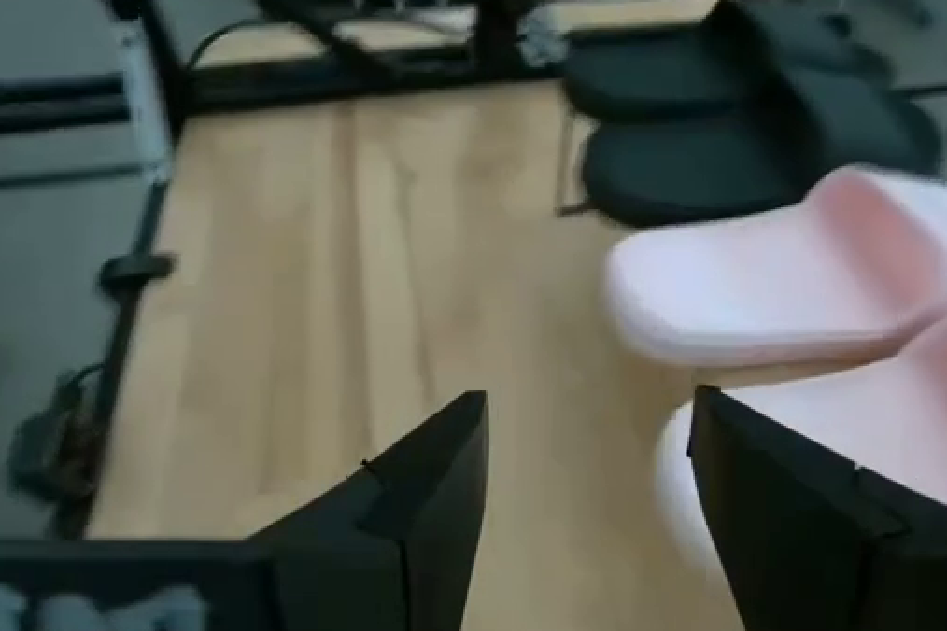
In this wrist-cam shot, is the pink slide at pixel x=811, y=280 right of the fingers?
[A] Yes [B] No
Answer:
A
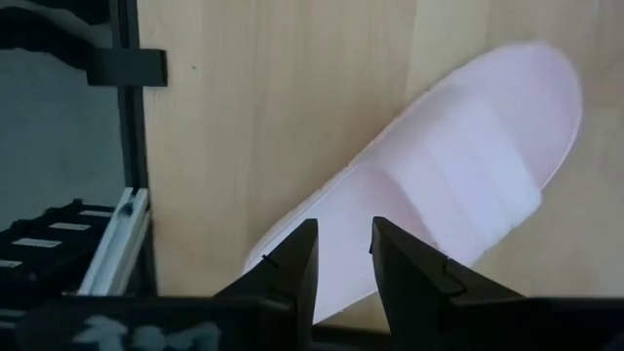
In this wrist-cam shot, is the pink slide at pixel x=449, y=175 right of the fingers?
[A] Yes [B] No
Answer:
A
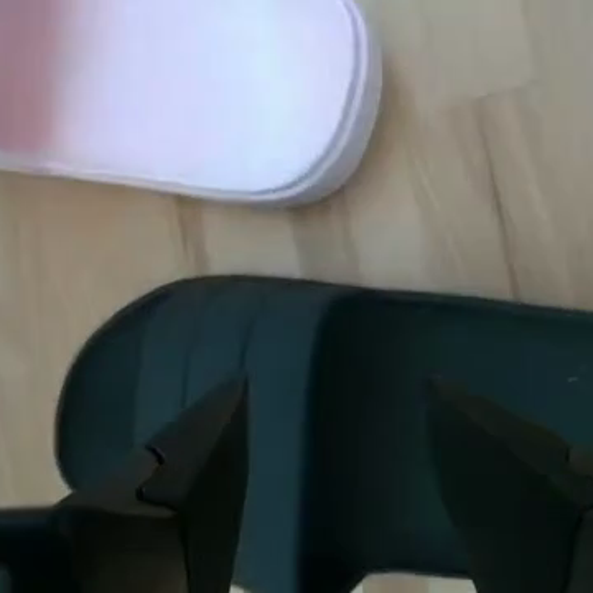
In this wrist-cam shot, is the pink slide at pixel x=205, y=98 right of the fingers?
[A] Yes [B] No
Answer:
B
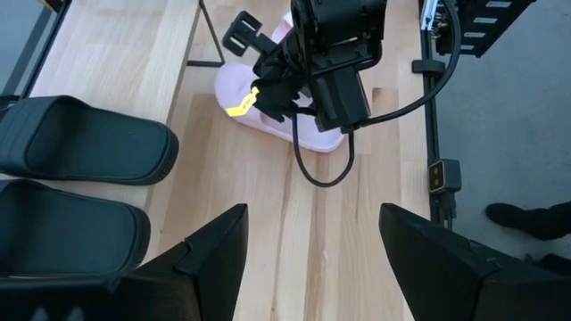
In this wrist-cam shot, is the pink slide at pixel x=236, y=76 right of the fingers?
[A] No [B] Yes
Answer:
A
